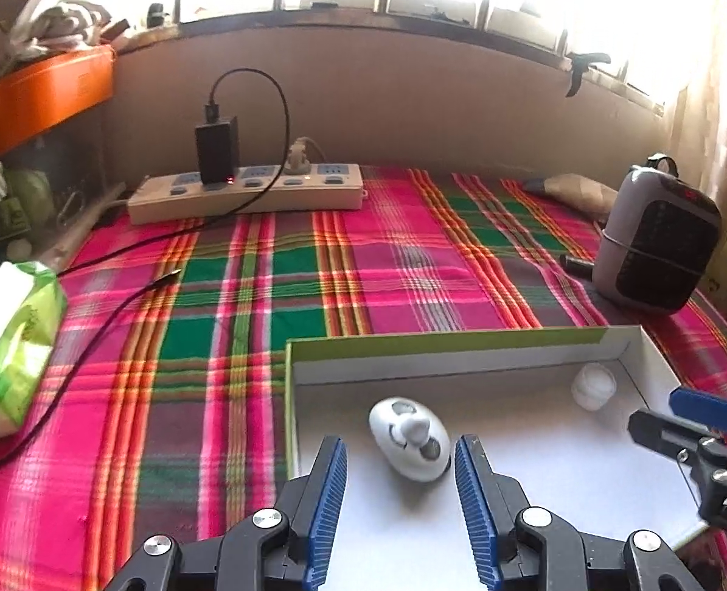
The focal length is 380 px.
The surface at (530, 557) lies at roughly 57mm from the camera.
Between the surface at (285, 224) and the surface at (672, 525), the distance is 391mm.
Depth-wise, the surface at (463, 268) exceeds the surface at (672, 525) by 180mm.
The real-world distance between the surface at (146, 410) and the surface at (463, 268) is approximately 262mm.
